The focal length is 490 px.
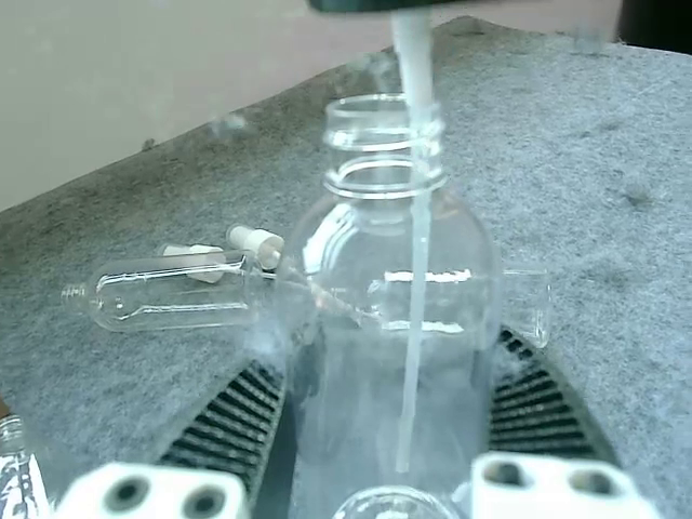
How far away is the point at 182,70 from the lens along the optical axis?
1.490ft

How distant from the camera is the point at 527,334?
0.814 ft

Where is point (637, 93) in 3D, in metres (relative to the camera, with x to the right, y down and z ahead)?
(0.267, -0.151, 0.447)

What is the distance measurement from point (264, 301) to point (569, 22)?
0.815 m

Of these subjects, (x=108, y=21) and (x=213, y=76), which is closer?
(x=108, y=21)

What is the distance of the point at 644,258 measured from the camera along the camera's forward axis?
0.928ft

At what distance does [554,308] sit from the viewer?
0.262 meters

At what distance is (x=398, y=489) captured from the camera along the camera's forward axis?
9.2 centimetres

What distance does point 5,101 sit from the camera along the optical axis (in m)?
0.372

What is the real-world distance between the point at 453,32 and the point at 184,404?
22.72 inches

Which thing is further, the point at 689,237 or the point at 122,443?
the point at 689,237

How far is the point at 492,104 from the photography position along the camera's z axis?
46.1 centimetres

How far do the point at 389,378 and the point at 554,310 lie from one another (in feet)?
0.652

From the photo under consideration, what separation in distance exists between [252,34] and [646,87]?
0.380 meters

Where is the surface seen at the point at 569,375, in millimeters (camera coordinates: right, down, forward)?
(105, 55, 229)

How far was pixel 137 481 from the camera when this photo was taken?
0.072 metres

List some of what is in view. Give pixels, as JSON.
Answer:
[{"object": "clear open-necked bottle", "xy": [389, 323]}]

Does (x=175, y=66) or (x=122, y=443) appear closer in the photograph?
(x=122, y=443)
